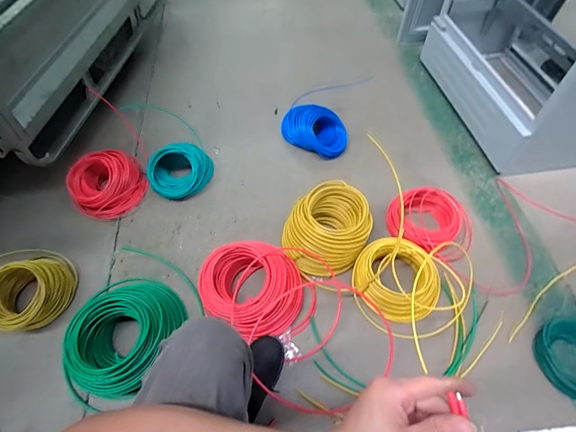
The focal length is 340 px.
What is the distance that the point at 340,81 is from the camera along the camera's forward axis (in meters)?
1.443

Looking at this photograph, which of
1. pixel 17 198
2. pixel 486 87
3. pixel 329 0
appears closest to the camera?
pixel 17 198

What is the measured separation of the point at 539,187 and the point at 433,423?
1138 millimetres

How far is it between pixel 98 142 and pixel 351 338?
106.3 cm

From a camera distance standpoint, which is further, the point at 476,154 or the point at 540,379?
the point at 476,154

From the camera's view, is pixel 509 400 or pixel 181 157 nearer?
pixel 509 400

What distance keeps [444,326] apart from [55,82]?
4.330 ft

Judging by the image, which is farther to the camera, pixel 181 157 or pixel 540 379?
pixel 181 157

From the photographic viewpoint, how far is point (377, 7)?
180.2 centimetres

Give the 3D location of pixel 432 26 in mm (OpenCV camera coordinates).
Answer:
(576, -765, 1424)

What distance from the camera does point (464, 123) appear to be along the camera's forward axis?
130.7cm

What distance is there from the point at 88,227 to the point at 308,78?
100.0 centimetres

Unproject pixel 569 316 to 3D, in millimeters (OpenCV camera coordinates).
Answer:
(716, 257, 932)

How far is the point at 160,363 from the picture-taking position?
388mm

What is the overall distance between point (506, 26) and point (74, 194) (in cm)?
174.3

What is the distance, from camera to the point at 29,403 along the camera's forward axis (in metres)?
0.872

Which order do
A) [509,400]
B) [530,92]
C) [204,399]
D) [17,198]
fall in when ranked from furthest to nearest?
[530,92] → [17,198] → [509,400] → [204,399]

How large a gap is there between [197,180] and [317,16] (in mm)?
1507

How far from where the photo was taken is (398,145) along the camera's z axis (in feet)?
4.159

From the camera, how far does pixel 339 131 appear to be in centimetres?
125.3

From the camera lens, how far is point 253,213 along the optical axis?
1.059 meters

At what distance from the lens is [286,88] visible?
137.6 cm

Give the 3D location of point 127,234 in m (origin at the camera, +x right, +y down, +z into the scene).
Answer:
(-0.494, 0.056, 1.025)
